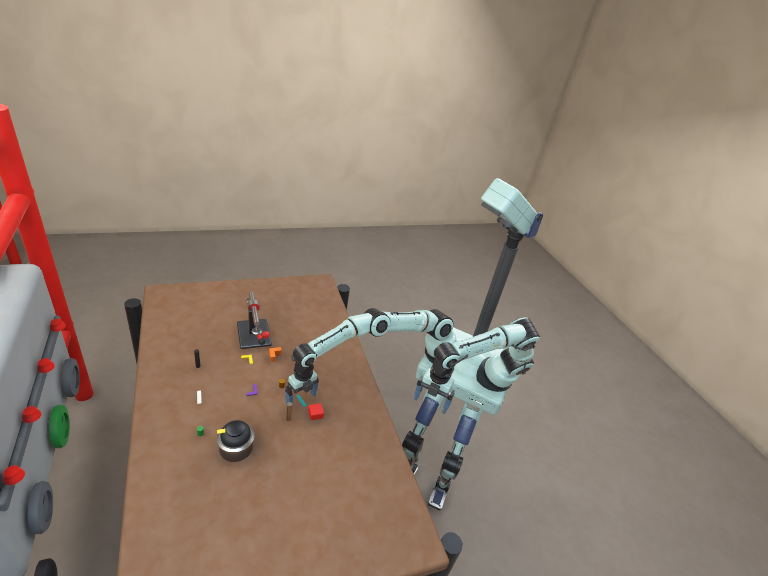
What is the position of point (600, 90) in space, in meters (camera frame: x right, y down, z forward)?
(1.864, -1.700, 4.049)

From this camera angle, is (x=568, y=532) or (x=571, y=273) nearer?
(x=568, y=532)

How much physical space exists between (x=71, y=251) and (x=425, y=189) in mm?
3043

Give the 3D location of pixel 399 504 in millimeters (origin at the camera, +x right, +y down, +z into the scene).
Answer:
(50, 701, 1522)

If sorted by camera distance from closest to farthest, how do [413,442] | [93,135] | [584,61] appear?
[413,442], [93,135], [584,61]

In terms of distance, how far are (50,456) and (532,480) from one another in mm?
2254

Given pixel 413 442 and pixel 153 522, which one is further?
pixel 413 442

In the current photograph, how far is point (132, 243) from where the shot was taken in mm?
3791

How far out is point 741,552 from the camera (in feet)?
8.059

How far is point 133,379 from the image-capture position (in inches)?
107.31

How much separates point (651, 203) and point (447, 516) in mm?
2842

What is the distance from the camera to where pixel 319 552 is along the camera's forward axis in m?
1.365

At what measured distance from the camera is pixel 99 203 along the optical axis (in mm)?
3697

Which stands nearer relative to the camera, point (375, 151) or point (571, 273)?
point (375, 151)

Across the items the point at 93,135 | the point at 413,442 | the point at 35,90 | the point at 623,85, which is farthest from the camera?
the point at 623,85

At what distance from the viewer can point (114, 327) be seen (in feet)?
9.934

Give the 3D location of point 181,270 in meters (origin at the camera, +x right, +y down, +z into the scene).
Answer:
(-1.554, -0.134, 3.611)

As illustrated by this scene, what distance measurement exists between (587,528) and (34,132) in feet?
14.008

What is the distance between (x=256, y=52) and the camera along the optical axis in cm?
341.4

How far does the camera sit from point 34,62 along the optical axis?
304.1 centimetres

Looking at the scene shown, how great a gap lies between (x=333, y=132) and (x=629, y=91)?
2.419 m

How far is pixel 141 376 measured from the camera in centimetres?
176.7

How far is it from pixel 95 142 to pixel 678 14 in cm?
430.1
